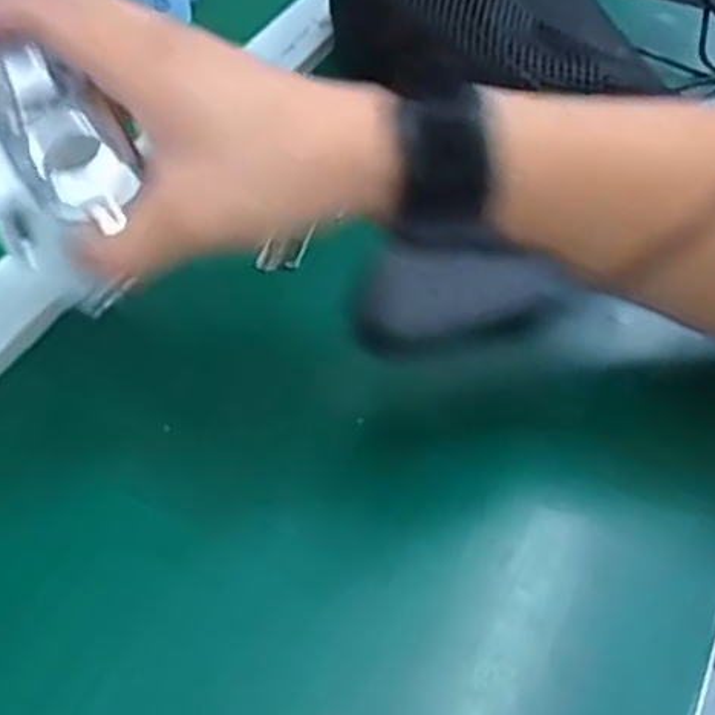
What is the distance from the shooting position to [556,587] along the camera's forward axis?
313 millimetres

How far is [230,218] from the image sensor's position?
27.6 cm

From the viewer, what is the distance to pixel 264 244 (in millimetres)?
279

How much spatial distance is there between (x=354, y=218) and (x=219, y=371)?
118mm

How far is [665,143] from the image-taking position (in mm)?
291

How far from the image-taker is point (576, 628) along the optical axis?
30.2 cm

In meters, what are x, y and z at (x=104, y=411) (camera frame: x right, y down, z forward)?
(-0.101, 0.021, 0.363)

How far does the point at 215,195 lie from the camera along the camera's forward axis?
0.27 metres

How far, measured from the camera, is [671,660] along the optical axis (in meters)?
0.29

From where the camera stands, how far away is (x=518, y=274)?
298 millimetres

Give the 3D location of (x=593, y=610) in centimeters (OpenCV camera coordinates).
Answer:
(8.2, 8.7, 30.5)

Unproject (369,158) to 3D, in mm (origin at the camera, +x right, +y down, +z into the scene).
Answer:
(4, -63, 278)

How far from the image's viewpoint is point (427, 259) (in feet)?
0.94
